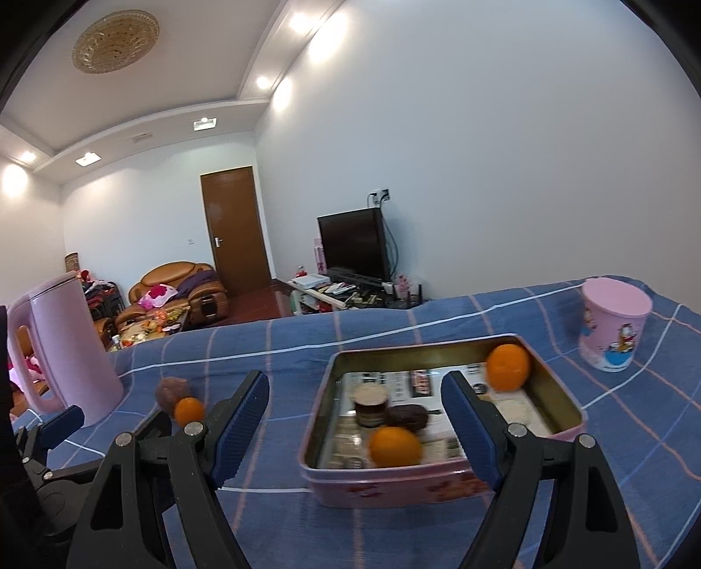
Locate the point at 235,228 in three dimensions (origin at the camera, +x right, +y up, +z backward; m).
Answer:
(-1.911, 1.183, -3.963)

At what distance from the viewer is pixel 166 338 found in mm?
357

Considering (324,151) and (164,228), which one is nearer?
(324,151)

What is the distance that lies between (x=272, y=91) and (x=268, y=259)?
8.948 ft

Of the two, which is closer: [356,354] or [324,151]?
[356,354]

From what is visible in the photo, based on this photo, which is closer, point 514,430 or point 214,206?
point 514,430

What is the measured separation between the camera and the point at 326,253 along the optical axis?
2.169m

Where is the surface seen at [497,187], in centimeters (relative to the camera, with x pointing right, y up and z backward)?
(62.4, 49.2, -96.6)

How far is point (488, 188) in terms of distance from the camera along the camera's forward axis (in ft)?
3.303

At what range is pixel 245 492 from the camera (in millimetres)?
165

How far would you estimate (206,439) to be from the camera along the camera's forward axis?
0.066 metres

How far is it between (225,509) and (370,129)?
6.225 feet

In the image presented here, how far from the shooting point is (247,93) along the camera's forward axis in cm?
252.2

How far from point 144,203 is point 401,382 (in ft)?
15.062

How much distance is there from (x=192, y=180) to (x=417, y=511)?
468.4 centimetres

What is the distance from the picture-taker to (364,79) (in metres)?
1.369

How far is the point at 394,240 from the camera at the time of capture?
1.660 m
